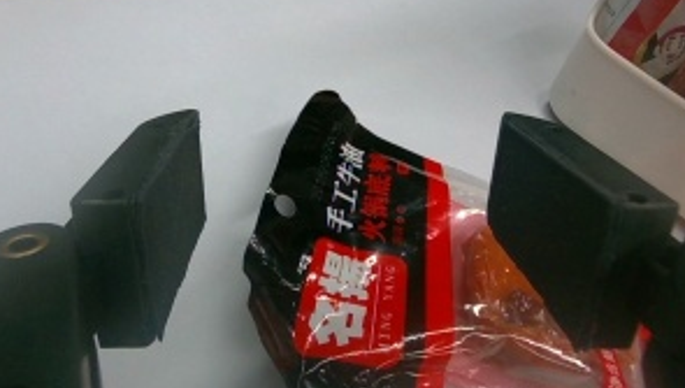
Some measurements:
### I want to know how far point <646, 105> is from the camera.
Maybe 23.0 cm.

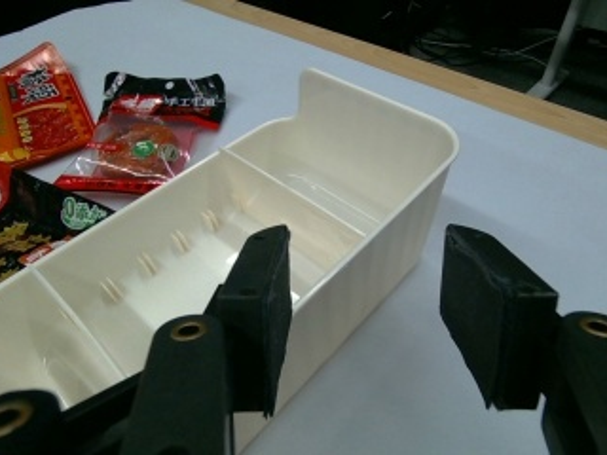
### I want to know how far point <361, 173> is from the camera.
Maybe 28.0 cm.

